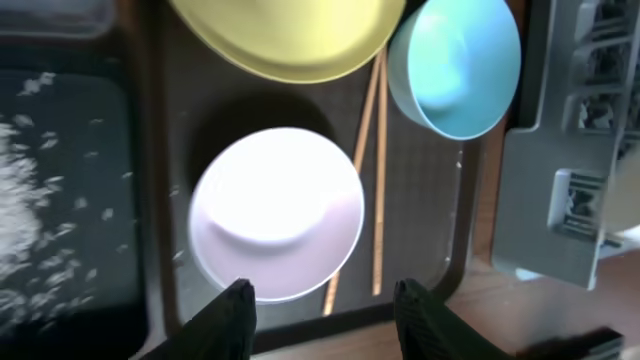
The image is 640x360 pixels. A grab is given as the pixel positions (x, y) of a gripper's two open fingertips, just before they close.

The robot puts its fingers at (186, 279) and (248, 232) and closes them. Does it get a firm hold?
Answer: Yes

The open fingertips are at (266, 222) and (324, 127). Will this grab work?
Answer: Yes

